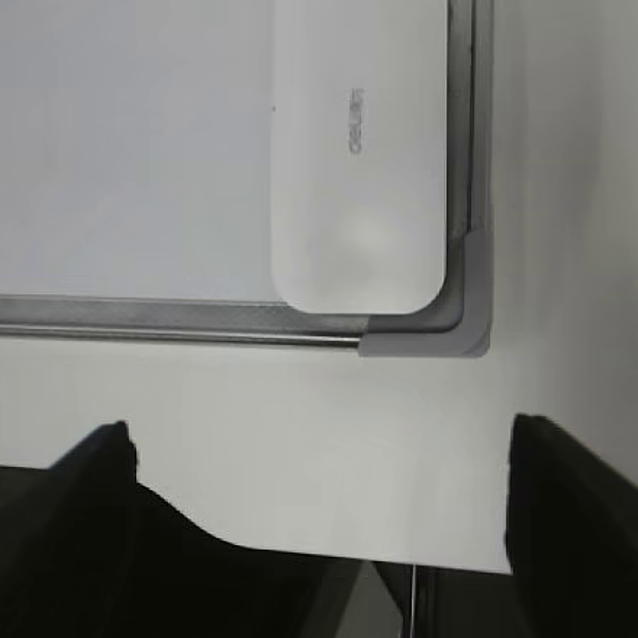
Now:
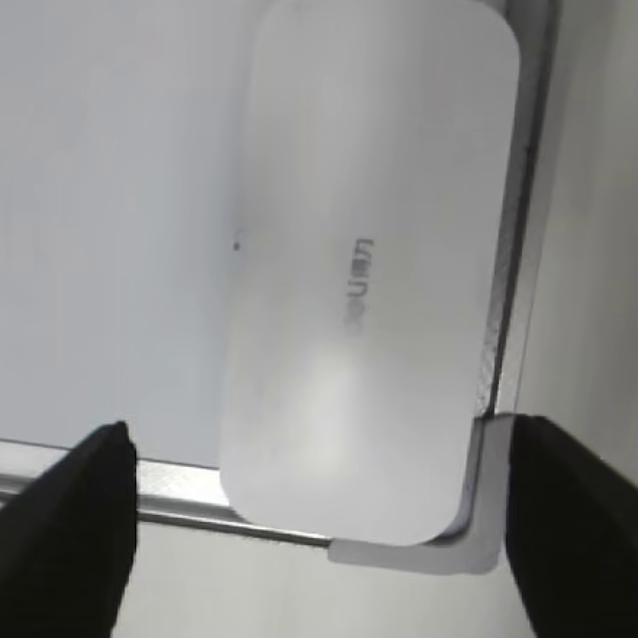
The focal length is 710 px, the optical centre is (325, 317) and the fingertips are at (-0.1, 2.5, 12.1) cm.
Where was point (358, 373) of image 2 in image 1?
[361, 184]
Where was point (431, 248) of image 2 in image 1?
[405, 88]
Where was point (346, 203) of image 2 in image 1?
[342, 64]
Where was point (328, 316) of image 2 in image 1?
[336, 144]
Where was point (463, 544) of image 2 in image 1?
[458, 333]
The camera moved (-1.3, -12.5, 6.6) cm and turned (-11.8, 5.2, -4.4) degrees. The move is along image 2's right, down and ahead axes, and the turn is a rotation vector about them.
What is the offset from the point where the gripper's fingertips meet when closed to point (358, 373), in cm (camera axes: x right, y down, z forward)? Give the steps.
Match in image 1: (361, 184)
Lens distortion: small
With the camera's turn undone = (361, 184) rotated by (11.8, -5.2, 4.4) degrees = (313, 25)
Shift in y = 25 − 373 = -348 px
Pixels from centre = 25 − 317 = -292 px
Depth = (focal length × move down − pixels from centre × move ahead) / shift = (710 × (-12.5) − (-292) × 6.6) / (-348) = (-8875 − (-1927.2)) / (-348) = -6947.8 / (-348) = 20.0 cm
Right of the camera = (x − centre x) × depth / focal length = (358 − 325) × 20.0 / 710 = 0.9 cm
Down from the camera = (y − centre y) × depth / focal length = (373 − 317) × 20.0 / 710 = 1.6 cm
Offset = (right, down, depth) − fingertips = (0.9, 1.6, 20.0) − (-0.1, 2.5, 12.1) = (1.0, -0.9, 7.9) cm
Would the fingertips close on that exact spot? no
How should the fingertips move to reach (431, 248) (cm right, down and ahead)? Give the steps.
Match in image 1: (405, 88)
Lens distortion: small
With the camera's turn undone = (405, 88) rotated by (11.8, -5.2, 4.4) degrees = (369, -80)
Shift in y = -80 − 248 = -328 px
Pixels from centre = -80 − 317 = -397 px
Depth = (focal length × move down − pixels from centre × move ahead) / shift = (710 × (-12.5) − (-397) × 6.6) / (-328) = (-8875 − (-2620.2)) / (-328) = -6254.8 / (-328) = 19.1 cm
Right of the camera = (x − centre x) × depth / focal length = (431 − 325) × 19.1 / 710 = 2.9 cm
Down from the camera = (y − centre y) × depth / focal length = (248 − 317) × 19.1 / 710 = -1.9 cm
Offset = (right, down, depth) − fingertips = (2.9, -1.9, 19.1) − (-0.1, 2.5, 12.1) = (3.0, -4.4, 7.0) cm
Would the fingertips close on that exact spot? no
